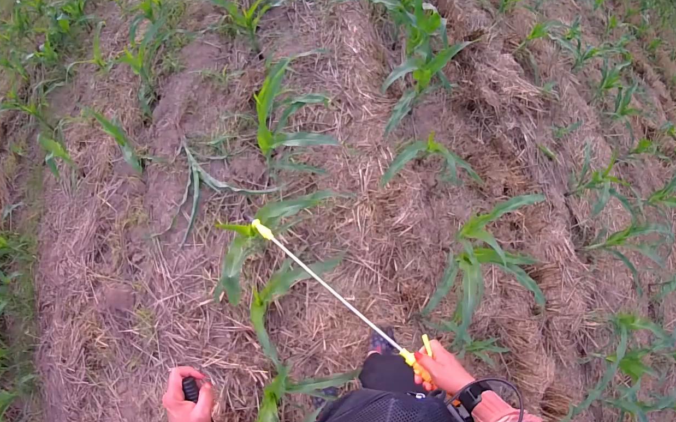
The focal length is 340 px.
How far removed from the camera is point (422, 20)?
4.035 feet

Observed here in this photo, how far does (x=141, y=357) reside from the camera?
105.0cm

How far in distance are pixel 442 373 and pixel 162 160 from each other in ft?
4.354

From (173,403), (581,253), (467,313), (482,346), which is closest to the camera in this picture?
(173,403)

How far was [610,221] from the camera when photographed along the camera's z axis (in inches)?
55.01

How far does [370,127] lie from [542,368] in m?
1.257

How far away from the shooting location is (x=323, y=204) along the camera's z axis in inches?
51.88

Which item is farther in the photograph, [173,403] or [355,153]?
[355,153]

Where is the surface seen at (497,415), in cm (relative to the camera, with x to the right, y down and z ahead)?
(22.6, 27.9, 36.6)

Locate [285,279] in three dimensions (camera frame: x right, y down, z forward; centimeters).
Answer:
(-15.9, 20.3, 98.5)

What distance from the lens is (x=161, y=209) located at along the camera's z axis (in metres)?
1.240

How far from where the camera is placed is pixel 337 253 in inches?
50.55

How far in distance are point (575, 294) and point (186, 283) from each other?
1.648 meters

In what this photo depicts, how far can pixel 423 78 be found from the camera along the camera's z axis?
119.1 centimetres

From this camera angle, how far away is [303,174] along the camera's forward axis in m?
1.301

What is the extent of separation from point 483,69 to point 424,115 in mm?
407

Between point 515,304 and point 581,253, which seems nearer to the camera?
point 515,304

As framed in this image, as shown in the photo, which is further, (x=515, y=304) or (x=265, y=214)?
(x=515, y=304)

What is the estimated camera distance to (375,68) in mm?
1565

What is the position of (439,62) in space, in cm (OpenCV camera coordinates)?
(37.5, -57.5, 114.7)

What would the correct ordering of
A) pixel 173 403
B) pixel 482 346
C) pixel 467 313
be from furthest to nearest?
1. pixel 482 346
2. pixel 467 313
3. pixel 173 403

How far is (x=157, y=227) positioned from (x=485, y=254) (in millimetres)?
1222

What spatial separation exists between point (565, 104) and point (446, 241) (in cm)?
125.5
